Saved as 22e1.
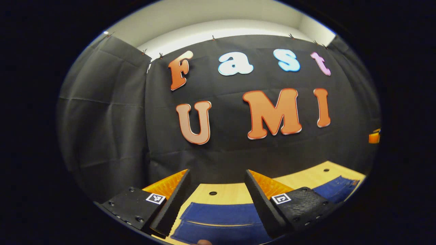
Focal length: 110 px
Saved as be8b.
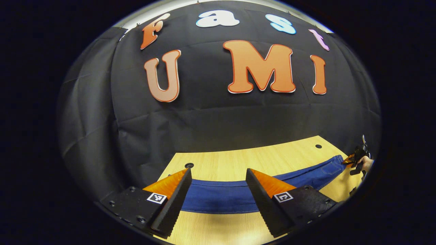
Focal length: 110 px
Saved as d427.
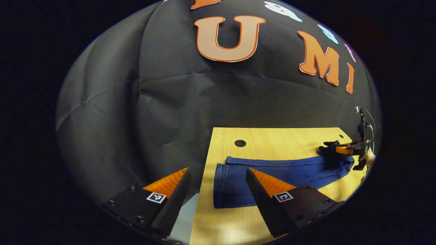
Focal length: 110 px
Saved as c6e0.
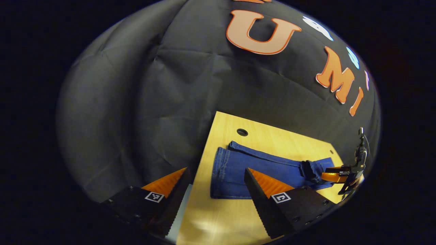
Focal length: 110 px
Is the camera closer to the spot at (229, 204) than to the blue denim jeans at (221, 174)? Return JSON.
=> {"result": true}
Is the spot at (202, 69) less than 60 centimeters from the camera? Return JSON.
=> {"result": true}
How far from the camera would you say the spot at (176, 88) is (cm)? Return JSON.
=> {"result_cm": 44.3}
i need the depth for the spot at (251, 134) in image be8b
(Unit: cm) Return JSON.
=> {"result_cm": 61.8}
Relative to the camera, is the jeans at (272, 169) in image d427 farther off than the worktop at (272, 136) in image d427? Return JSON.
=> {"result": false}
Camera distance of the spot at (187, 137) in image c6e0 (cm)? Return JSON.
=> {"result_cm": 60.6}
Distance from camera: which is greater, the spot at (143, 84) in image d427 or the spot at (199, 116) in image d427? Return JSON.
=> {"result": "spot at (199, 116) in image d427"}
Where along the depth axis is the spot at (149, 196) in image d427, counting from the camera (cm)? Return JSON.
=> {"result_cm": 6.0}
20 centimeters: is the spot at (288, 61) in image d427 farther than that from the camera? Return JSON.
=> {"result": true}
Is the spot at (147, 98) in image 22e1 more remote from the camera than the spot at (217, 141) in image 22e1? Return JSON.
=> {"result": true}
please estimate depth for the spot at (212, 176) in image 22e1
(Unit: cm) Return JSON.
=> {"result_cm": 76.6}
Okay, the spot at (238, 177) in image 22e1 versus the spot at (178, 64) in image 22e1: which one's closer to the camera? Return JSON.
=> {"result": "spot at (238, 177) in image 22e1"}
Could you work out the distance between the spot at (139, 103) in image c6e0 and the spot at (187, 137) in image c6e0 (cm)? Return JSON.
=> {"result_cm": 33.6}
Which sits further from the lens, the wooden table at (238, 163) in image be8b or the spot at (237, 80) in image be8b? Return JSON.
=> {"result": "wooden table at (238, 163) in image be8b"}
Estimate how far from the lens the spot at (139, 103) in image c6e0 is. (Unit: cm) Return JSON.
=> {"result_cm": 38.9}
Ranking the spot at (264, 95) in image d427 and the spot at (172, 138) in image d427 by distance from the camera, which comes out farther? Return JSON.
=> {"result": "spot at (172, 138) in image d427"}
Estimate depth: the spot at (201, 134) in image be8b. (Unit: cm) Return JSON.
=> {"result_cm": 63.7}
